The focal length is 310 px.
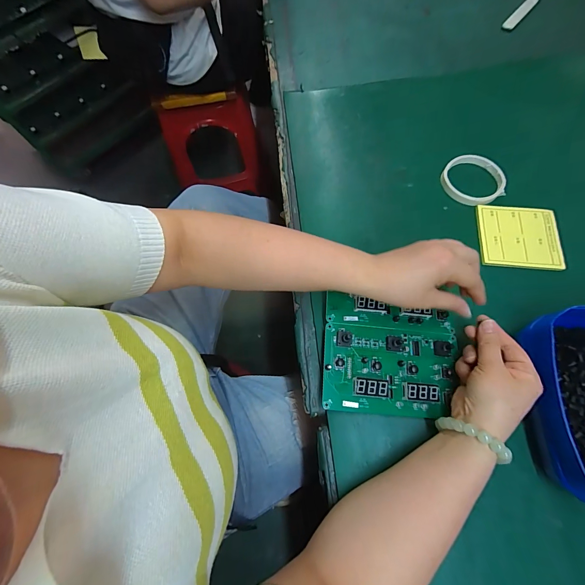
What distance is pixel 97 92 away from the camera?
1.178 m

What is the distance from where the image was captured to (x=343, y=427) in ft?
1.203

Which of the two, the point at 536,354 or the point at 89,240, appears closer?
the point at 89,240

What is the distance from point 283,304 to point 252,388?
0.564m

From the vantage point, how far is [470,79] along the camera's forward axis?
22.11 inches

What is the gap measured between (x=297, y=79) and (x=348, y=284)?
1.512 ft

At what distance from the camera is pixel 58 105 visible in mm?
1160

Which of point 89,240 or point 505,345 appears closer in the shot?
point 89,240

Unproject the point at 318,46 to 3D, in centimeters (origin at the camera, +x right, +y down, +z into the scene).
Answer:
(5.0, -47.8, 60.0)

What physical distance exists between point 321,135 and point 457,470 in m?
0.505

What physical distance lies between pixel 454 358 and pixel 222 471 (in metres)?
0.295

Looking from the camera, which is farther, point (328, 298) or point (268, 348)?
point (268, 348)

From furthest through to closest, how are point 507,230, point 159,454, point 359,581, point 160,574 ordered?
point 507,230, point 359,581, point 159,454, point 160,574

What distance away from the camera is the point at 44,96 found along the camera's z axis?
3.599ft

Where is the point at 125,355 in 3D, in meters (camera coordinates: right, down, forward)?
(-0.126, 0.047, 0.232)

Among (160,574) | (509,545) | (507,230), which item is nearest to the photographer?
(160,574)

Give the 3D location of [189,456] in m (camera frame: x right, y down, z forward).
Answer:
(-0.079, 0.126, 0.237)

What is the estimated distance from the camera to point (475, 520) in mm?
333

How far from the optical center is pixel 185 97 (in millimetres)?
874

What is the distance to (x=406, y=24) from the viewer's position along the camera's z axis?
633 mm

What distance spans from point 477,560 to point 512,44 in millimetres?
847

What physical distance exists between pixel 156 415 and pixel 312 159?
436 mm

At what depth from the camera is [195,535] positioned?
0.678 ft
